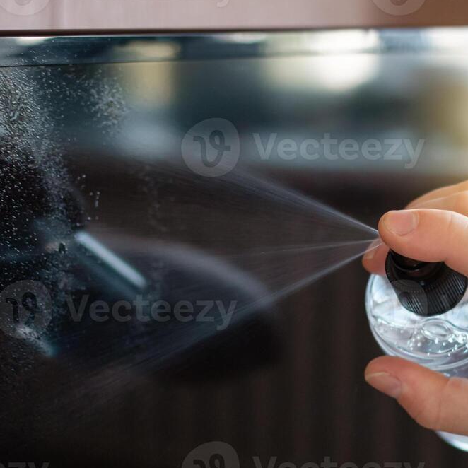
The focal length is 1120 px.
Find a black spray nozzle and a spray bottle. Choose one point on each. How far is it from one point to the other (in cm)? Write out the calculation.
Black spray nozzle: pixel (425, 284), depth ≈ 47.5 cm
Spray bottle: pixel (435, 324), depth ≈ 52.5 cm
Gap across the image ≈ 2.1 cm
Depth gap = 52.5 - 47.5 = 5.0 cm
Distance = sqrt(gap across the image^2 + depth gap^2) = sqrt(2.1^2 + 5.0^2) = 5.4 cm
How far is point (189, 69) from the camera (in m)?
0.516
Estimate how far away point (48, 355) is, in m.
0.504
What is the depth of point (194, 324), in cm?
53.4
